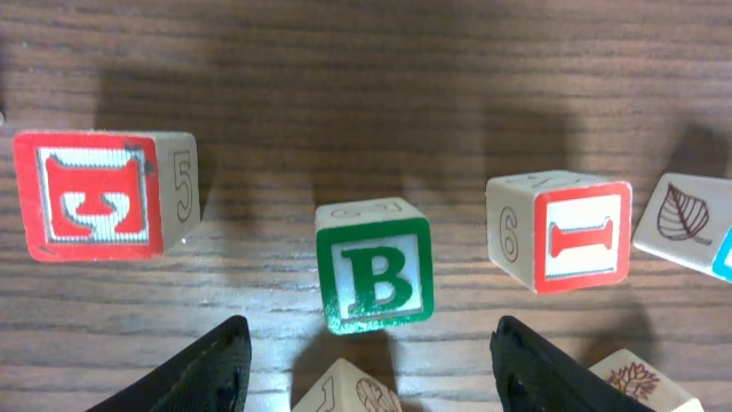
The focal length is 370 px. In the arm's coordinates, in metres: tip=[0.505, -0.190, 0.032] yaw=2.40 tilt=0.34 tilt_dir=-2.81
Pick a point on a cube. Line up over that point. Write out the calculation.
Cube: at (108, 182)
Spot straight below the gripper: (361, 328)
Offset right in the picture: about -0.059 m
Offset up in the picture: about 0.039 m
Picture right, in the arm's axes = (cos(yaw), sin(yaw)) = (cos(2.40), sin(2.40)) = (-0.737, 0.675)
Picture up, in the arm's axes = (-sin(yaw), cos(yaw)) = (-0.675, -0.737)
Move = offset right * picture right + offset up * picture up = -0.059 * (-0.737, 0.675) + 0.039 * (-0.675, -0.737) = (0.017, -0.069) m
Goal = tip + move = (0.505, -0.190) + (0.017, -0.069) = (0.522, -0.259) m
Length of the move = sqrt(0.017^2 + (-0.069)^2) = 0.071 m
Lined up to begin with (within 0.02 m)? 0.071 >= 0.02, so no
